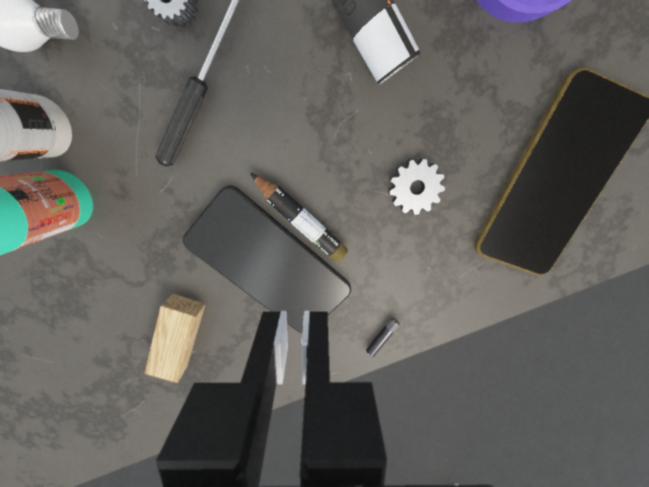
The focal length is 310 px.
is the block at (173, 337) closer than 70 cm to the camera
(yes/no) Yes.
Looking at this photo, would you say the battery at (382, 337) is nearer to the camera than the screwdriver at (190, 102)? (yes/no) No.
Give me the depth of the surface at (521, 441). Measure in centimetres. 163.1 cm.
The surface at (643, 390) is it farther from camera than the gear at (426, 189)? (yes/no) Yes.
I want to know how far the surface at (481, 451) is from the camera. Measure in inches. 65.0 in.
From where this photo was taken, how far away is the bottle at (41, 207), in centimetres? 21.2 cm.
